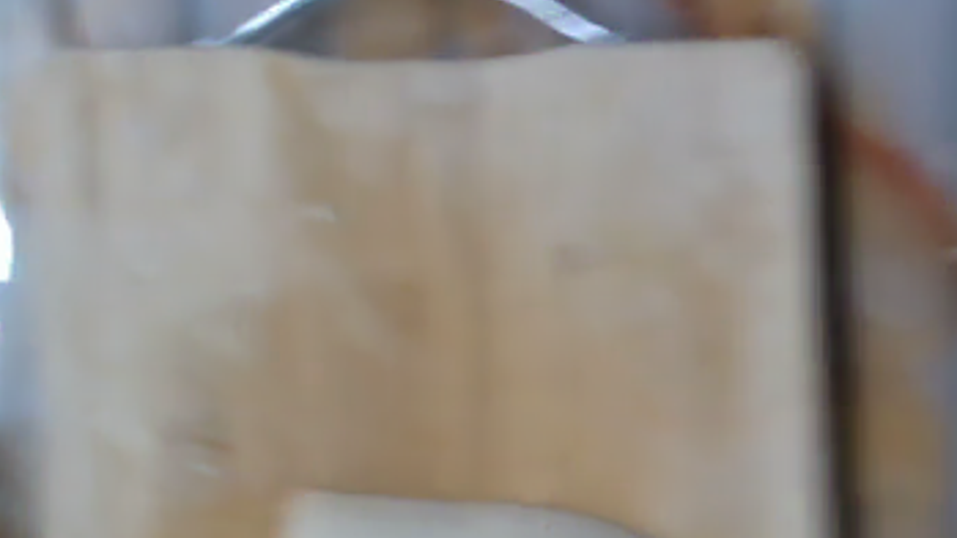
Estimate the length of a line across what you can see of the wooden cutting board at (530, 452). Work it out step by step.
True size ~ 23.6 cm
Opposite edges: (43, 485), (822, 433)
Size in pixels = sqrt((822 - 43)**2 + (485 - 433)**2) = 781 px
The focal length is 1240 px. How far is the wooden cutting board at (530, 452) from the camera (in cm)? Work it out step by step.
Distance from the camera = focal length * true size / size in pixels = 1240 * 23.6 / 781 = 37.5 cm
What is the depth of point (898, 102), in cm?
38.3
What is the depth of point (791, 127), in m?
0.366
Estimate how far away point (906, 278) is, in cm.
38.4
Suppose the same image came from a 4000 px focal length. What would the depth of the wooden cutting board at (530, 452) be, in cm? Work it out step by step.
Distance from the camera = focal length * true size / size in pixels = 4000 * 23.6 / 781 = 120.9 cm
